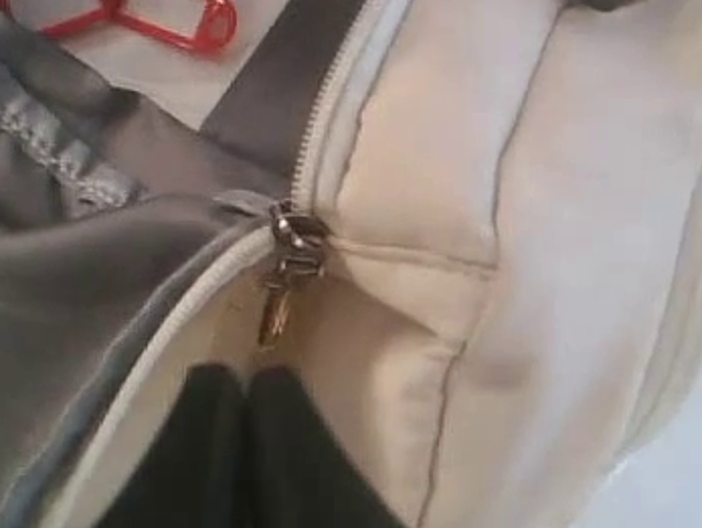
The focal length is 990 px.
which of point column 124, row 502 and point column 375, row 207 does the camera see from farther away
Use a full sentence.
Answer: Of the pair point column 124, row 502 and point column 375, row 207, the one farther out is point column 375, row 207.
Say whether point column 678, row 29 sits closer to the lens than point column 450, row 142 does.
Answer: Nope.
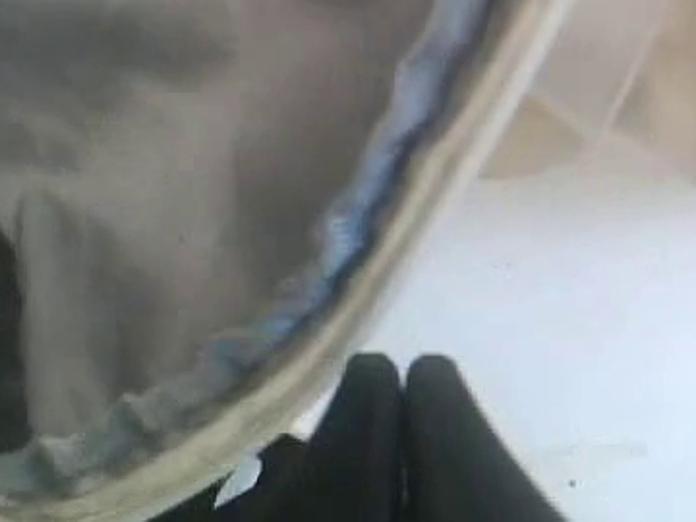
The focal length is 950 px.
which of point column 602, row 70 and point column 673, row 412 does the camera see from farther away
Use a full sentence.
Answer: Of the pair point column 602, row 70 and point column 673, row 412, the one farther out is point column 673, row 412.
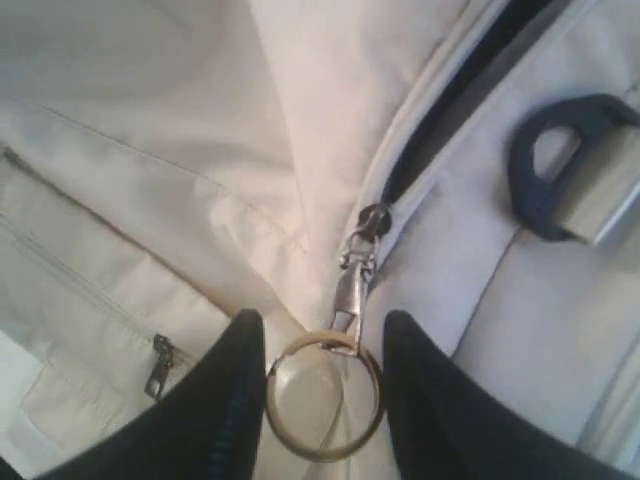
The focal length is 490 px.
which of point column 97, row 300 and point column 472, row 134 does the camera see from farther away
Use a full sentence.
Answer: Of the pair point column 97, row 300 and point column 472, row 134, the one farther out is point column 97, row 300.
